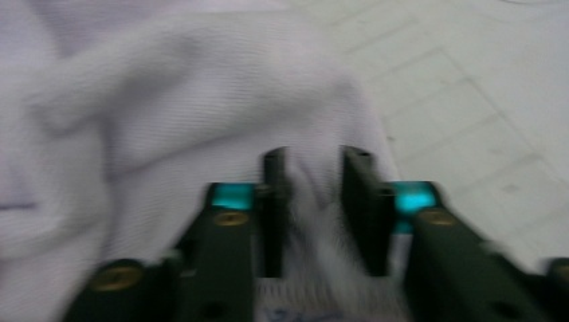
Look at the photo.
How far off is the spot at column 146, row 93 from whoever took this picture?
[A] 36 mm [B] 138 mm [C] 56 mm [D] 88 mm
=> [B]
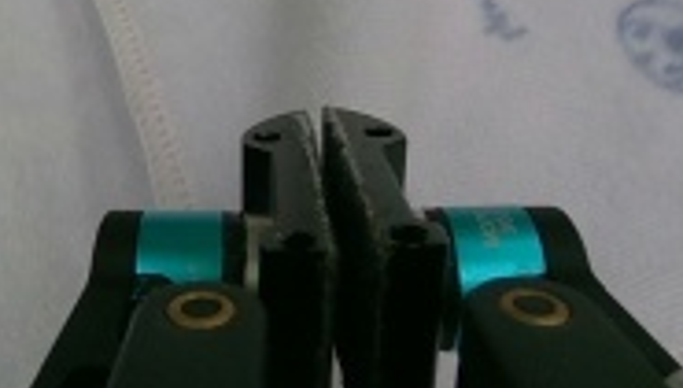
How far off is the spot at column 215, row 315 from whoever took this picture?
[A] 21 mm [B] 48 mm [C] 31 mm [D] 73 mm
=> [D]
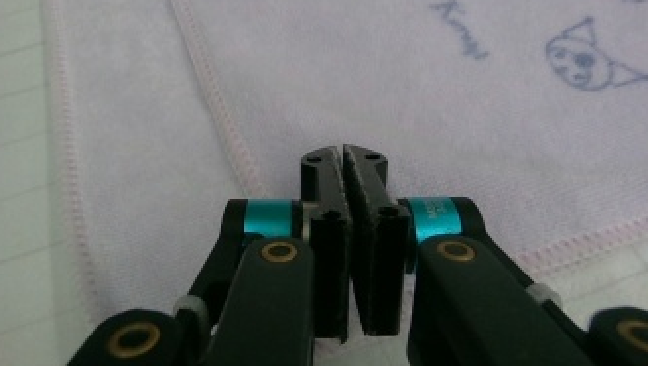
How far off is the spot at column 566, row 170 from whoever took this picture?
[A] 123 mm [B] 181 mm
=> [A]
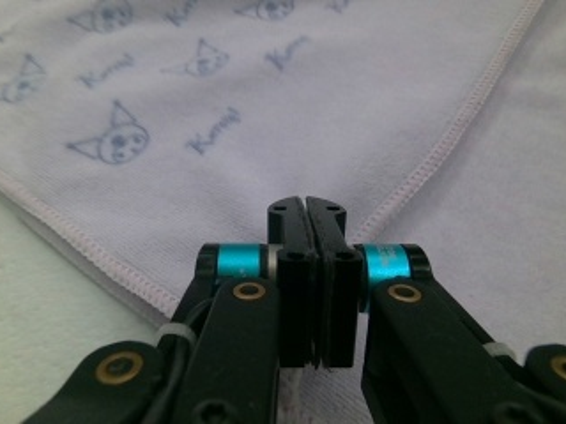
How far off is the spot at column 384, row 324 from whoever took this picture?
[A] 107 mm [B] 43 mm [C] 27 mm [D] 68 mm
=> [D]
